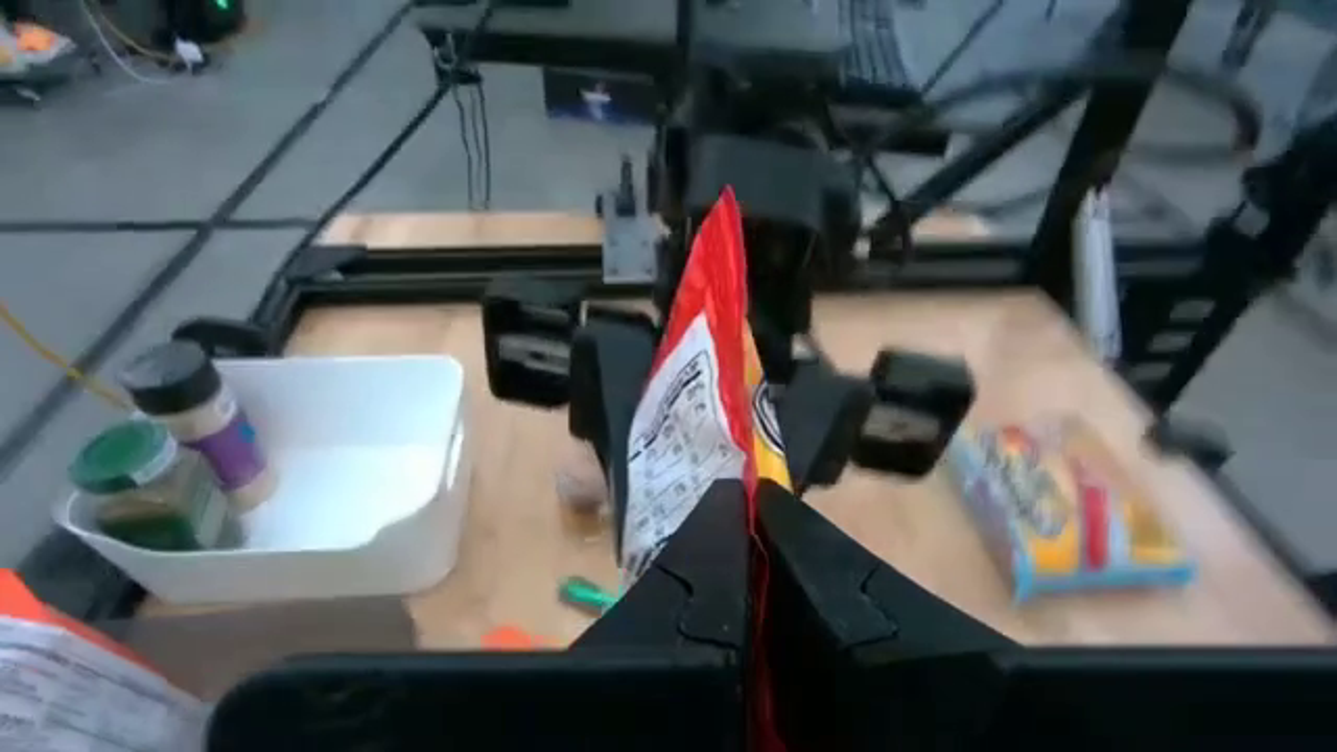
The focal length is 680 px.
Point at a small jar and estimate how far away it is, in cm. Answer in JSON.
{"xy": [174, 385], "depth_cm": 37.6}
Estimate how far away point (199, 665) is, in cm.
31.3
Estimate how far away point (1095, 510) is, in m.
0.414
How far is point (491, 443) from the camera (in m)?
0.502
